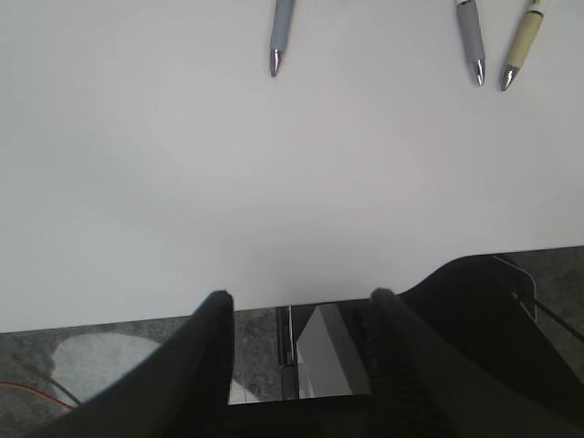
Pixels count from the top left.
Q: Check the distance from my fingertips to the grey pen at (283, 29). [inches] Number only.
A: 8.9
